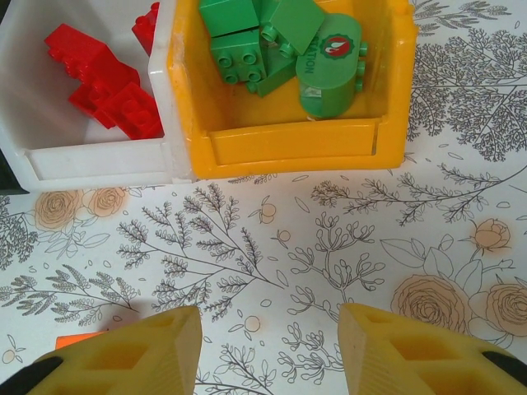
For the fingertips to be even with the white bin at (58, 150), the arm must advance 124 mm.
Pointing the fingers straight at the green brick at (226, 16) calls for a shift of 23 mm to the left and 88 mm up.
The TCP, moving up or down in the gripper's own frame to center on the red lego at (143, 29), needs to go 85 mm up.
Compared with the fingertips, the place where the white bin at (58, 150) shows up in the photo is higher.
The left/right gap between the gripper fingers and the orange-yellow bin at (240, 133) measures 14 mm to the left.
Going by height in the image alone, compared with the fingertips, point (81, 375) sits lower.
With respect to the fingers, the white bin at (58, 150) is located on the left.
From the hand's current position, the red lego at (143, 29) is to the left.
